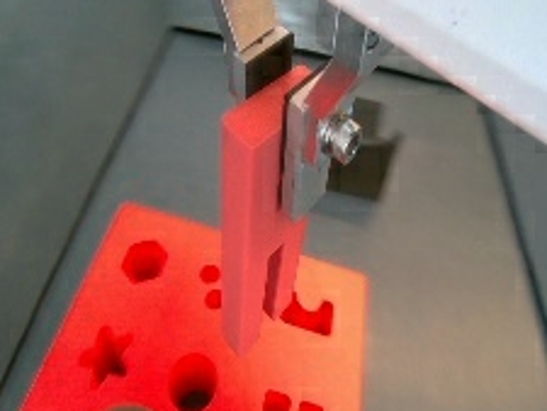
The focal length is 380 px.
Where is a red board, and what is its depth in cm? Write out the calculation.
Position in the image: (144, 324)
Opposite edges: (34, 382), (361, 398)
Size in pixels = √((361 − 34)² + (398 − 382)²) = 327 px
Actual size ≈ 23.6 cm
Depth = focal length × actual size ÷ size in pixels = 380 × 23.6 ÷ 327 = 27.4 cm
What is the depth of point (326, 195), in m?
0.455
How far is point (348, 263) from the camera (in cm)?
40.8
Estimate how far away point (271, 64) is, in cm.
12.9
